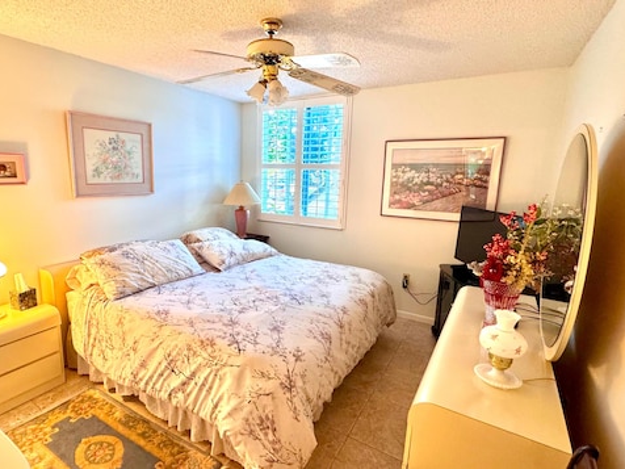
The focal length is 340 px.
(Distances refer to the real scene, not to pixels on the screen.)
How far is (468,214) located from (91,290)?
10.2 feet

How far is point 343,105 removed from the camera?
3.71 metres

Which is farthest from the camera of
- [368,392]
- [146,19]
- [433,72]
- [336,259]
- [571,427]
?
[336,259]

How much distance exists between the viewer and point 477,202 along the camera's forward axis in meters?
3.30

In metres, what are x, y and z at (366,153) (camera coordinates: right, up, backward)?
(0.54, 0.85, -3.69)

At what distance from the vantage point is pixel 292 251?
4.25 meters

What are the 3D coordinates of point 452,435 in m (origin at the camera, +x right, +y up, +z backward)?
(0.41, -0.61, -1.10)

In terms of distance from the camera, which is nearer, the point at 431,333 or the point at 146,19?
the point at 146,19

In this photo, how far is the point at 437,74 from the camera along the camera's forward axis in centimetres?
308

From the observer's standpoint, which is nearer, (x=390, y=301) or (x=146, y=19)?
(x=146, y=19)

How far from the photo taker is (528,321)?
186 cm

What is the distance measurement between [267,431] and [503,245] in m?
1.33

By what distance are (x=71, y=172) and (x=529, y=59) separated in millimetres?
3595

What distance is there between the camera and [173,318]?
6.48 ft

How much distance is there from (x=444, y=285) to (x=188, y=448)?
2.38 m

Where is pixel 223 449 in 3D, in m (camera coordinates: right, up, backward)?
(-0.47, -1.12, -1.75)

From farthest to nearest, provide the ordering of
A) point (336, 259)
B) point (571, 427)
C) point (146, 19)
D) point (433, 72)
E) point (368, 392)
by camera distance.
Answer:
1. point (336, 259)
2. point (433, 72)
3. point (368, 392)
4. point (146, 19)
5. point (571, 427)

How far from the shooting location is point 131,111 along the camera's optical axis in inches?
115

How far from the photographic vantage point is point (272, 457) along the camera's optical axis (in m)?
1.52

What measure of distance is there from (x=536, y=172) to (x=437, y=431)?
273cm

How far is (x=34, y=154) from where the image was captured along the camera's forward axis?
2.29m

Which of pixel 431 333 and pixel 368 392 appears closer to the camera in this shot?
pixel 368 392

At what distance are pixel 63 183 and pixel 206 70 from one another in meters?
1.50
